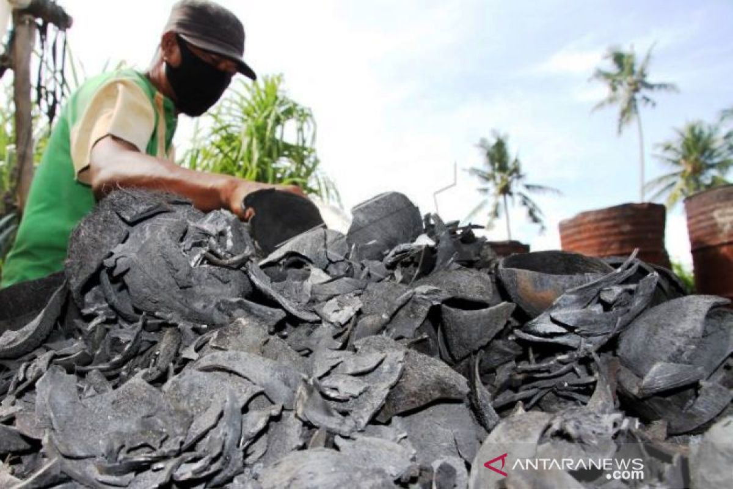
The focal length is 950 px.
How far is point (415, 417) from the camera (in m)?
1.017
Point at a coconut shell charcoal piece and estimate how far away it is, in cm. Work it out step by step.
Pixel: (546, 276)
Opposite edges: (502, 285), (609, 266)
Apparent size = sqrt((609 - 502)**2 + (285 - 266)**2) = 109 px
True size ~ 12.9 cm
Distance from the camera = focal length * true size / apparent size = 950 * 12.9 / 109 = 112.4 cm
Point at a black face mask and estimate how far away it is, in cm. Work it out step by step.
Pixel: (195, 82)
Opposite edges: (176, 37), (207, 109)
Apparent size = sqrt((207 - 176)**2 + (109 - 37)**2) = 78 px
True size ~ 13.4 cm
Distance from the camera = focal length * true size / apparent size = 950 * 13.4 / 78 = 163.2 cm
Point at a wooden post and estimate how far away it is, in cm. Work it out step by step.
Pixel: (22, 102)
Opposite edges: (21, 211), (22, 13)
Apparent size = sqrt((22 - 21)**2 + (211 - 13)**2) = 198 px
True size ~ 59.3 cm
Distance from the camera = focal length * true size / apparent size = 950 * 59.3 / 198 = 284.5 cm
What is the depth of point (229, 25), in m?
1.588
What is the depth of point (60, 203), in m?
1.550
